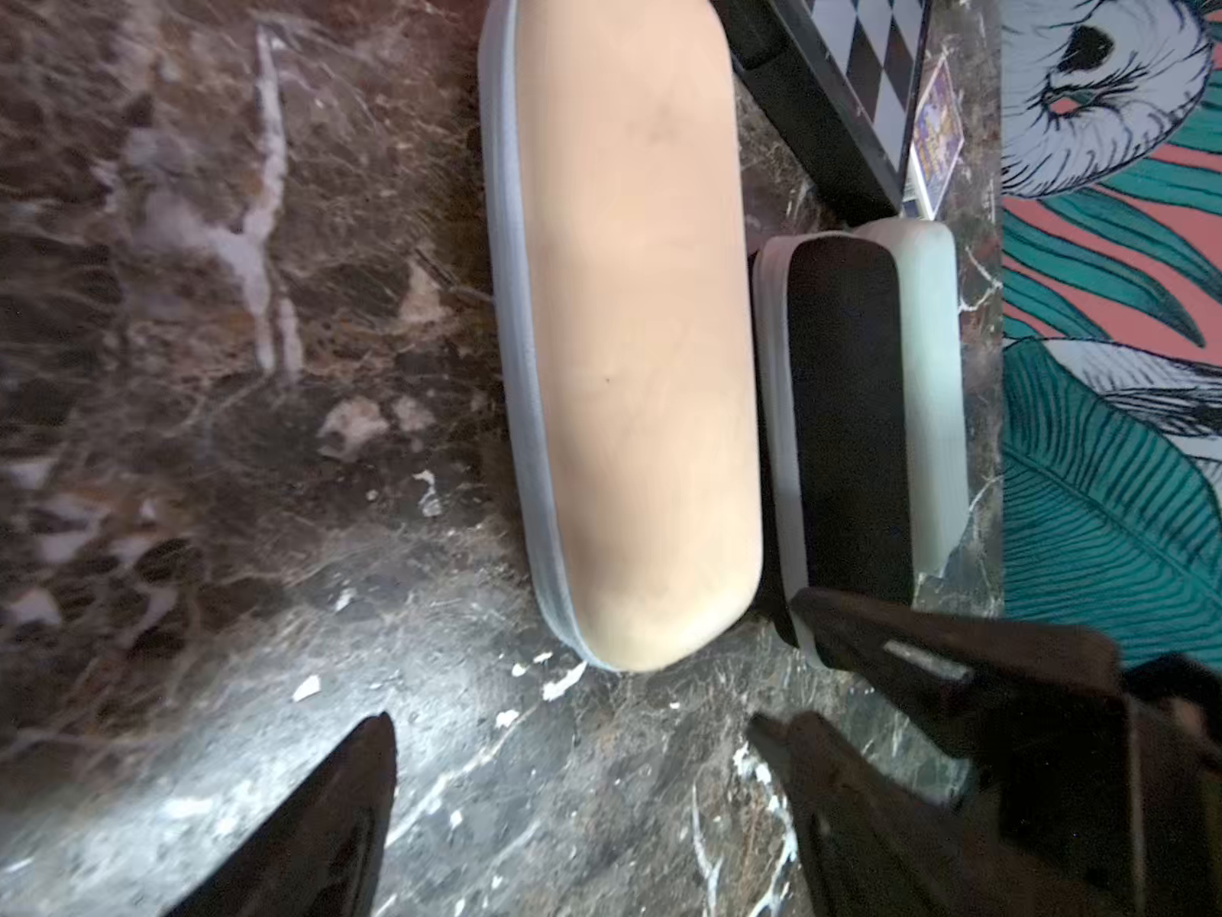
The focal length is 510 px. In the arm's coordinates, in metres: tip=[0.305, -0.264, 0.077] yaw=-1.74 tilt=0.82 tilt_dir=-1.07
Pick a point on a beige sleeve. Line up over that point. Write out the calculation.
Beige sleeve: pixel (632, 341)
Where the gripper would land: (439, 639)
Error right in the image ~ 0.030 m
Error up in the image ~ 0.074 m
Image right, in the arm's axes = (cos(yaw), sin(yaw)) = (cos(-1.74), sin(-1.74)) = (-0.168, -0.986)
Image up, in the arm's axes = (-sin(yaw), cos(yaw)) = (0.986, -0.168)
Move = error right * image right + error up * image up = 0.030 * (-0.168, -0.986) + 0.074 * (0.986, -0.168) = (0.068, -0.042) m
New position = tip + move = (0.305, -0.264) + (0.068, -0.042) = (0.373, -0.306) m
Length of the move = sqrt(0.068**2 + (-0.042)**2) = 0.080 m
Lined up before moving (within 0.02 m)? 0.080 >= 0.02, so no
